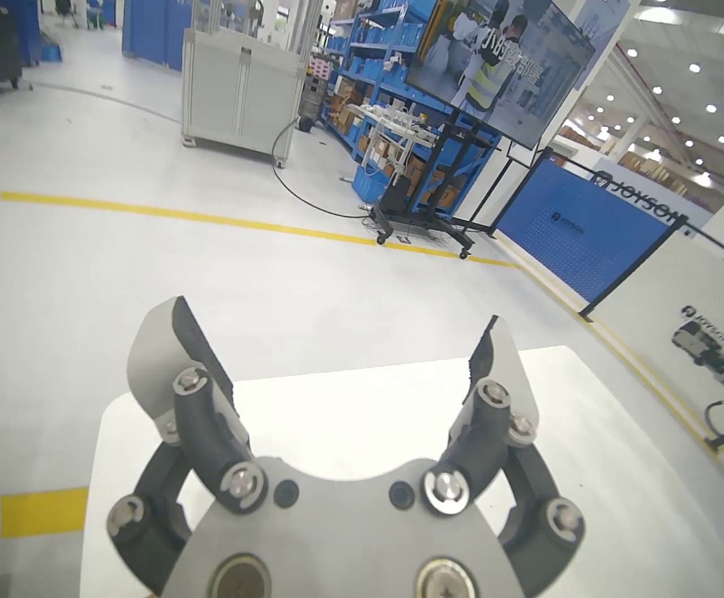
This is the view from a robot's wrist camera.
### Report the depth value at pixel x=636, y=398. Measure in centimeters. Roughly is fine. Tell me briefly.
Somewhere near 189 cm.

### What is the depth separation between pixel x=491, y=447 and pixel x=412, y=51, the farther of the two? Measure in centimeters. Roughly is fine. Answer in a sentence.
Pixel x=412, y=51 is 289 cm farther back.

### I'd like to know the distance between pixel x=636, y=398 and pixel x=499, y=101. Measure in centimeters. Roughly is fine. Answer in a sentence.
That's roughly 245 cm.

### In terms of distance to the camera, which is greater: pixel x=499, y=101 or pixel x=513, y=448? Answer in a sentence.
It would be pixel x=499, y=101.

